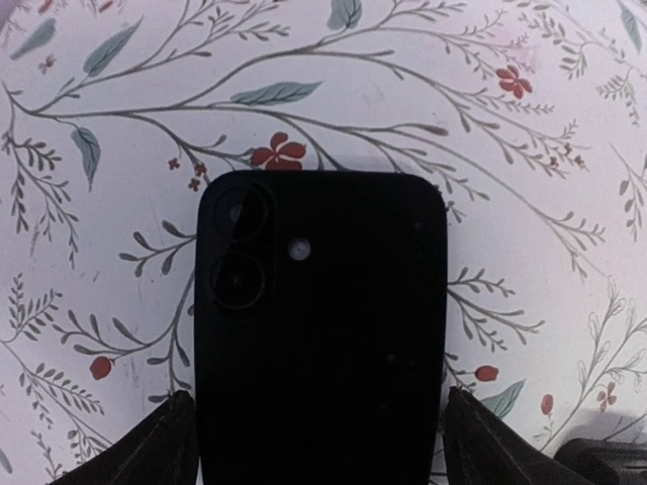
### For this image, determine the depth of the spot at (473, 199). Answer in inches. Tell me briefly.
The spot at (473, 199) appears at a camera distance of 4.0in.

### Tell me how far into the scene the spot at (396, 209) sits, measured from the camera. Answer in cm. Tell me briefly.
The distance between the lens and the spot at (396, 209) is 9.4cm.

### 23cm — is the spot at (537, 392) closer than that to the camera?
yes

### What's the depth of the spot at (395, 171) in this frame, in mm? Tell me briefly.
In camera coordinates, the spot at (395, 171) has a depth of 102mm.

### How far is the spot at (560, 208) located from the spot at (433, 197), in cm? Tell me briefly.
The estimated distance from the spot at (433, 197) to the spot at (560, 208) is 5.2cm.

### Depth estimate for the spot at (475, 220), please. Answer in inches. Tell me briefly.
In this image, the depth of the spot at (475, 220) is roughly 3.9in.

